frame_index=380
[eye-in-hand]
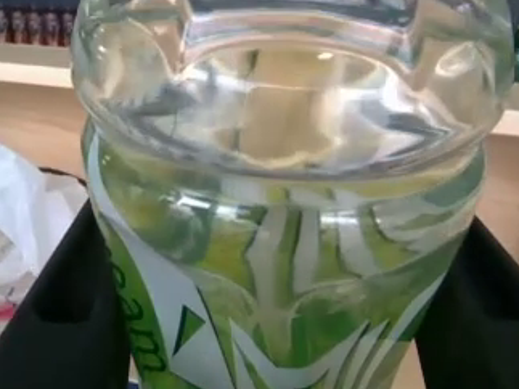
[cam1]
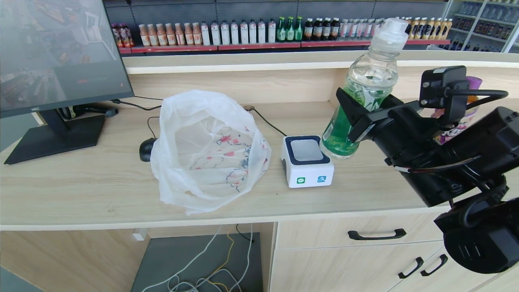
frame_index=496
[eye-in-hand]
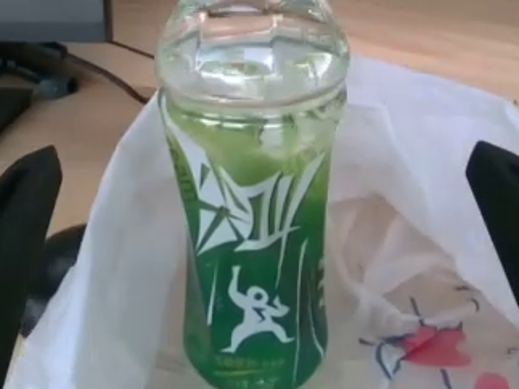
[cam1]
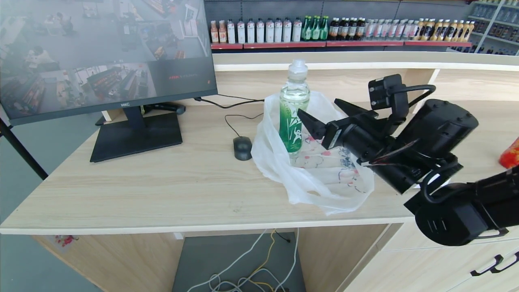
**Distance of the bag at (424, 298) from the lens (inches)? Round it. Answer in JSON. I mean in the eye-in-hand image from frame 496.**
{"estimate_in": 12}

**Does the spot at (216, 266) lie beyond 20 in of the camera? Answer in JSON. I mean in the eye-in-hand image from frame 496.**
{"estimate": false}

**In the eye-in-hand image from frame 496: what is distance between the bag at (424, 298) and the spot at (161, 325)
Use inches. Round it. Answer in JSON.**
{"estimate_in": 6}

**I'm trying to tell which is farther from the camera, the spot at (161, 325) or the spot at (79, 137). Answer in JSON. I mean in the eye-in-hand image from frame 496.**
{"estimate": "spot at (79, 137)"}

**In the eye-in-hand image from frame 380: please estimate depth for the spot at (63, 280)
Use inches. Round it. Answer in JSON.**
{"estimate_in": 3}

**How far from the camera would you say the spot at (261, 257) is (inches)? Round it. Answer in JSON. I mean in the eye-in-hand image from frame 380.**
{"estimate_in": 3}

